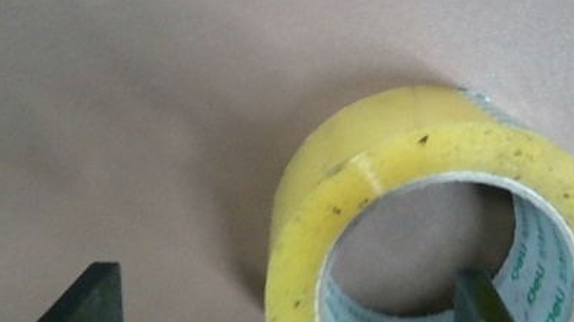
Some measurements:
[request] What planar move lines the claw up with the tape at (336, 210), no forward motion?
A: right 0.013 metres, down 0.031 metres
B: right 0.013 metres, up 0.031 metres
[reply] B
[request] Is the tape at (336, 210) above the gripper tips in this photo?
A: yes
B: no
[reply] A
